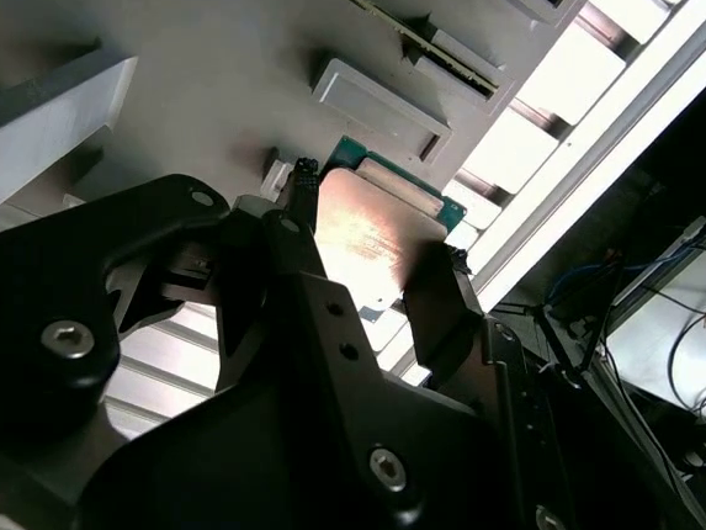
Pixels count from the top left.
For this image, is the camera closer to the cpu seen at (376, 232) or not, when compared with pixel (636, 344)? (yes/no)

Yes.

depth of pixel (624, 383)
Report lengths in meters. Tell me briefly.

Seen from the camera, pixel (624, 383) lies at a depth of 1.391 meters.

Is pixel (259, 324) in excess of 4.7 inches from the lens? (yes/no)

No.

